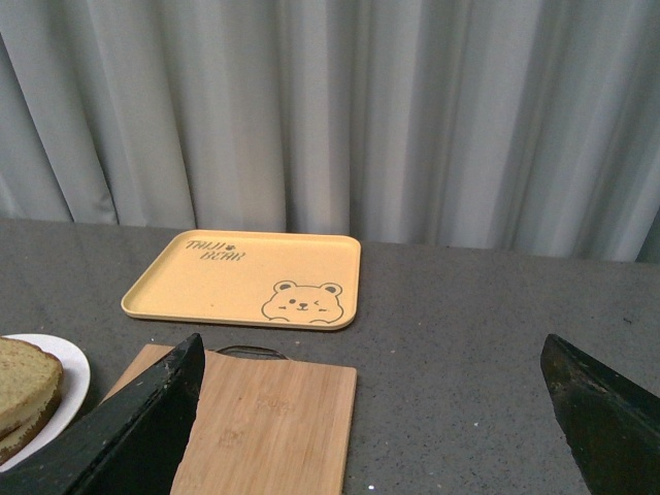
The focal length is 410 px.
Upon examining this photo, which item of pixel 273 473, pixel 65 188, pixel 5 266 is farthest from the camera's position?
pixel 65 188

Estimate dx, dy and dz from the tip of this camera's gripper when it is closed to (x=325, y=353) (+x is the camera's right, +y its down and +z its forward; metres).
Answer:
(-0.014, 0.094, 0.375)

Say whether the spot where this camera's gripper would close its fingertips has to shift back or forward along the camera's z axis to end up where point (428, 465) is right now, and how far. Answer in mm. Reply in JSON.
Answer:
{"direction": "forward", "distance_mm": 254}

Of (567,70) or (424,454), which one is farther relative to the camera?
(567,70)

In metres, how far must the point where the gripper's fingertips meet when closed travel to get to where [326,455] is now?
0.285

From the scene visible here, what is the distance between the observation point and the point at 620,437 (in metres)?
0.076

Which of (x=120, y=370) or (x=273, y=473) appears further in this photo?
(x=120, y=370)

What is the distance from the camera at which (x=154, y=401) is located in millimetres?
75

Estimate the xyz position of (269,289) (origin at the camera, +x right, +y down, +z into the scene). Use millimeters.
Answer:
(-87, 52, 585)

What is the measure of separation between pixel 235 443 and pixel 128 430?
327mm

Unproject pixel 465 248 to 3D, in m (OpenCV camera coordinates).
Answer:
(0.229, -0.008, 0.696)

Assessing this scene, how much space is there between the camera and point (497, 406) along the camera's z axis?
0.408 metres

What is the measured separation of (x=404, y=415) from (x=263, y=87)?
0.486 m

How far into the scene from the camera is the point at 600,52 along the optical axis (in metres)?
0.536

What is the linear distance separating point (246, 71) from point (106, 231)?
40.1 cm

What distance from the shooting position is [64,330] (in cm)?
51.6

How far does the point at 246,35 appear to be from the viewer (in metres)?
0.563

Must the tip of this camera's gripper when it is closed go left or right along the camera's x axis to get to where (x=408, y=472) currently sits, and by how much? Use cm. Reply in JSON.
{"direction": "right", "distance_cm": 5.9}

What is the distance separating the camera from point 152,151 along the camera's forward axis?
65.1 cm

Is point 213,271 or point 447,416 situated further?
point 213,271

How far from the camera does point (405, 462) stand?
35.7 cm

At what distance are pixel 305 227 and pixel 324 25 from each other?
32.3 cm

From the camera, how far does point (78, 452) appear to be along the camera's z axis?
6.3 centimetres

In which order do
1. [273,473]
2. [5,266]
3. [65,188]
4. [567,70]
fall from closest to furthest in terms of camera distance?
[273,473] < [567,70] < [5,266] < [65,188]

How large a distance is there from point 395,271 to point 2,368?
1.583 feet

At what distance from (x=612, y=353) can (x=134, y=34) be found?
73.3 centimetres

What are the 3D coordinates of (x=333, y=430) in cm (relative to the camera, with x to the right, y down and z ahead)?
(0.3, 15.7, 36.1)
